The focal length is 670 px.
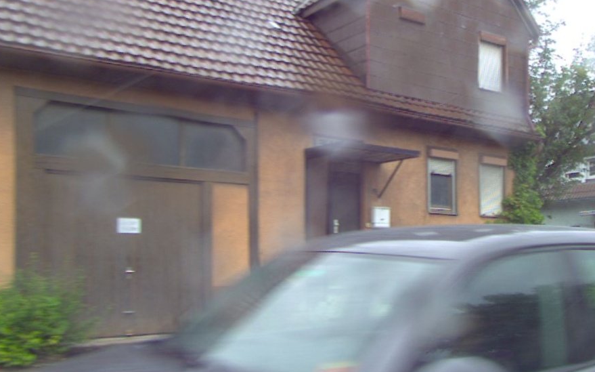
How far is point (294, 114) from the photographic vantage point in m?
12.1

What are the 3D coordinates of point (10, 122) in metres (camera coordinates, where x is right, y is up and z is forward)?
(-3.93, 0.83, 9.36)

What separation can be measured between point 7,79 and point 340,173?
19.4 ft

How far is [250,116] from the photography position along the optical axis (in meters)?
11.6

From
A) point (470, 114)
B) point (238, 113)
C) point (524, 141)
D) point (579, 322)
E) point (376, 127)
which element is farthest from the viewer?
point (524, 141)

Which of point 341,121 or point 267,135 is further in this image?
point 341,121

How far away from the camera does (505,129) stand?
1458 cm

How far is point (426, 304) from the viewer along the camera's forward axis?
157 inches

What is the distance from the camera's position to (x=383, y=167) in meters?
13.2

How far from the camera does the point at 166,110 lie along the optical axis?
10740mm

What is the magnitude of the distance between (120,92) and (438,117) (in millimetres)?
6316

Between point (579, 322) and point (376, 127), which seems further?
point (376, 127)

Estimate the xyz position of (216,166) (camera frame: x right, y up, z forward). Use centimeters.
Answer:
(-151, 34, 1273)

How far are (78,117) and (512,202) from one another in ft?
31.8

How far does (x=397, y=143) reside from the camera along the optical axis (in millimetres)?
13483

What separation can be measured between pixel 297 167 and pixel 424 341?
26.9ft

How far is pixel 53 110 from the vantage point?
387 inches

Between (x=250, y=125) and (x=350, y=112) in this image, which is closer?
(x=250, y=125)

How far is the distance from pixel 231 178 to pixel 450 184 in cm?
528

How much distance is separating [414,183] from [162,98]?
5535 mm

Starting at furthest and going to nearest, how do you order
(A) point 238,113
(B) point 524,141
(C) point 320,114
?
1. (B) point 524,141
2. (C) point 320,114
3. (A) point 238,113

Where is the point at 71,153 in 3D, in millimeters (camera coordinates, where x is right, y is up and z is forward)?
(-3259, 435, 9796)

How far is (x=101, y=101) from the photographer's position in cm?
1012
